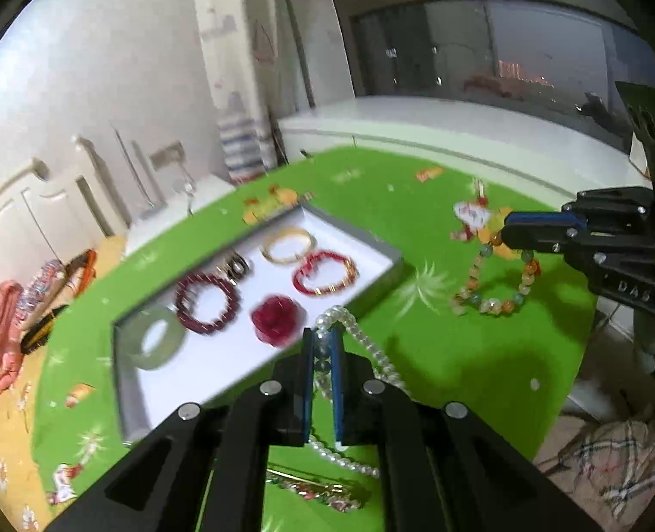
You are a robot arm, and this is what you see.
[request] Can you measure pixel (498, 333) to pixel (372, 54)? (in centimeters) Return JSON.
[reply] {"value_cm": 110.4}
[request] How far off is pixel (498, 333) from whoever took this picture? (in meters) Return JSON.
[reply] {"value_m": 0.181}
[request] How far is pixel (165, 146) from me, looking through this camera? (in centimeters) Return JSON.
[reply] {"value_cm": 103.4}
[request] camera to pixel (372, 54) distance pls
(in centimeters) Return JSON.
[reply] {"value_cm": 80.7}
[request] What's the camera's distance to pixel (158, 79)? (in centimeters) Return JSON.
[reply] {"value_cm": 83.2}
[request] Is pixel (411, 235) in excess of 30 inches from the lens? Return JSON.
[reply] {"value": false}
